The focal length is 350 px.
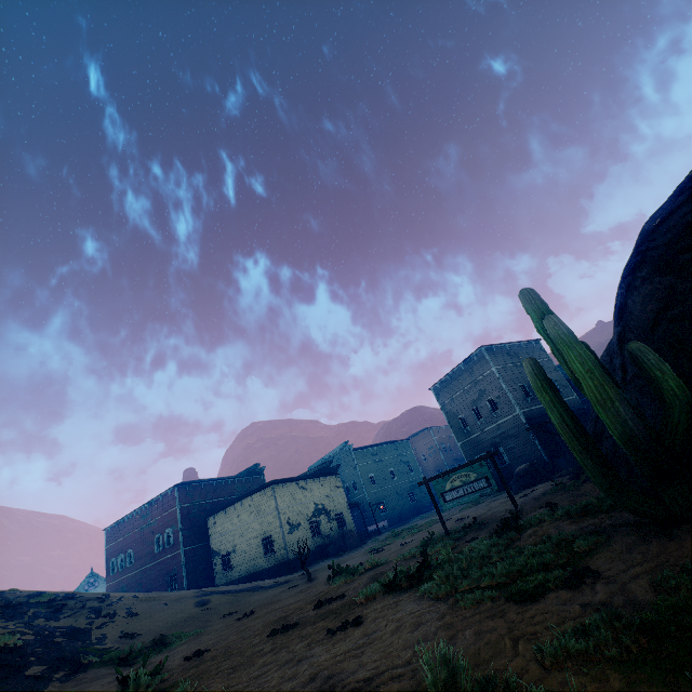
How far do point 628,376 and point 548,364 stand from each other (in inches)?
1073

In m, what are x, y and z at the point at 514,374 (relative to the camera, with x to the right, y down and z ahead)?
(14.43, 2.46, 29.69)

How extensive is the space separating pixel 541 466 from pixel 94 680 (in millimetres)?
23660

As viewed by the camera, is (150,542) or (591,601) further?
(150,542)

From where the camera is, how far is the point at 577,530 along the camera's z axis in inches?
249

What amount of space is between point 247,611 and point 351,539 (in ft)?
60.2

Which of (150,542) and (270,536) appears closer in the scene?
(270,536)

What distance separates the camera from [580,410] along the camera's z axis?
88.4 ft

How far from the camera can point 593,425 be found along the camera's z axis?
12.4 m

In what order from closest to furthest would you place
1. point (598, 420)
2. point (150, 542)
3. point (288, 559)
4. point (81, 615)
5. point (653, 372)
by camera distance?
point (653, 372)
point (598, 420)
point (81, 615)
point (288, 559)
point (150, 542)

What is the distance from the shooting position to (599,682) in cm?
247

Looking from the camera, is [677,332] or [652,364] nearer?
[652,364]

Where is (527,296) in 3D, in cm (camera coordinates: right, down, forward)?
(332, -90, 634)

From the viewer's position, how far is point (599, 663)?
105 inches

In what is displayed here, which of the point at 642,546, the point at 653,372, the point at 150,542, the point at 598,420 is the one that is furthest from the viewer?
the point at 150,542

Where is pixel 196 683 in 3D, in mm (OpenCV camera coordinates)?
(-2609, 5886, 6027)

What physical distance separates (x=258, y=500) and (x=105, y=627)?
16.5 metres

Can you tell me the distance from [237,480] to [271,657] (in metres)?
39.4

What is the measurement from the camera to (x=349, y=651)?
507 cm

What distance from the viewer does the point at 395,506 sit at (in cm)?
5009

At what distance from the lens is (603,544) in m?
5.23

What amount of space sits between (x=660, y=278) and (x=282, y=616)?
12682mm

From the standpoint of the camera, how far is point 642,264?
26.2ft
